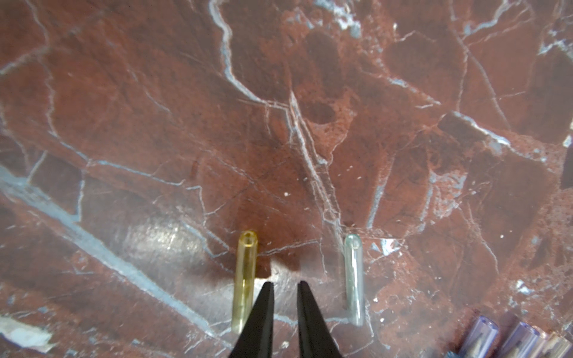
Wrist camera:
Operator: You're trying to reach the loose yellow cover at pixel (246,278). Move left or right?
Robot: left
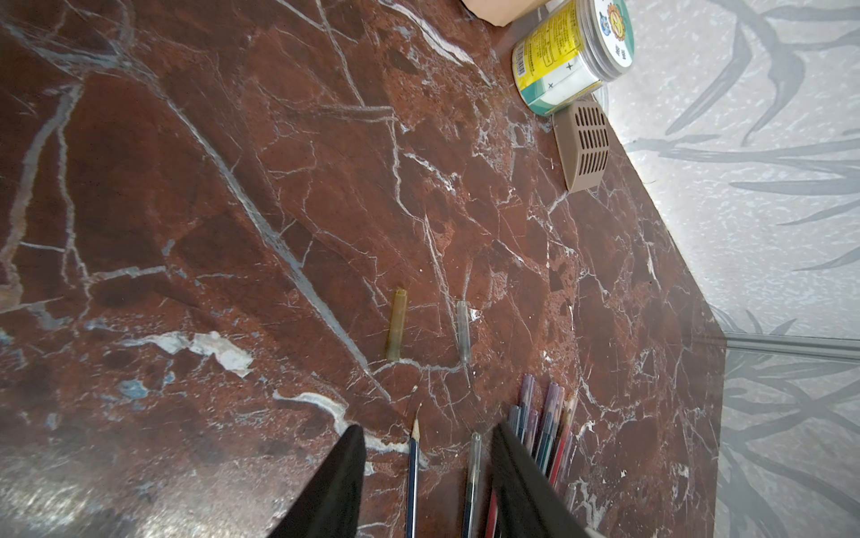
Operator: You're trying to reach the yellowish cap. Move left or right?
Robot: left
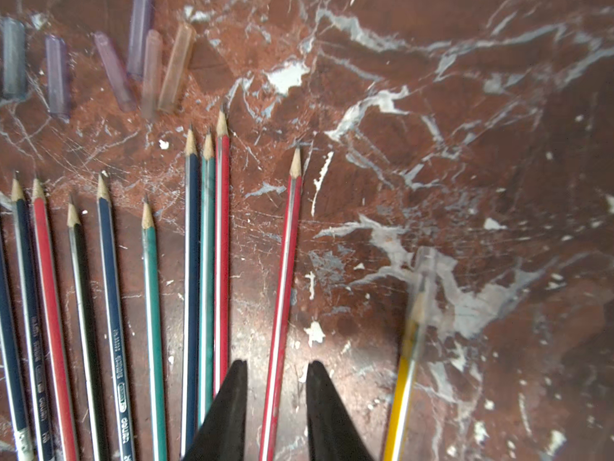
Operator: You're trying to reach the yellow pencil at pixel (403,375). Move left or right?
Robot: right
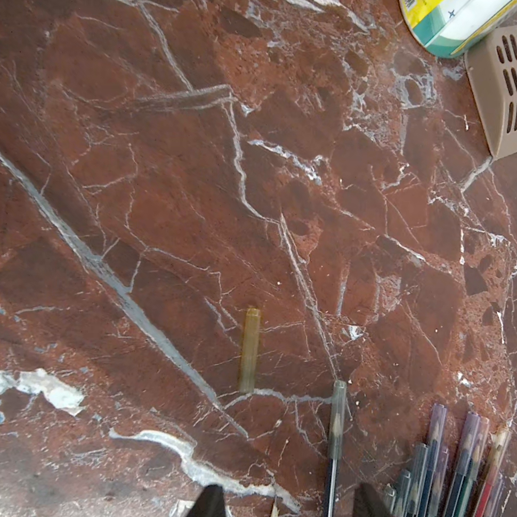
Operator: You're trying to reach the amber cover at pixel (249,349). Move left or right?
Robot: left
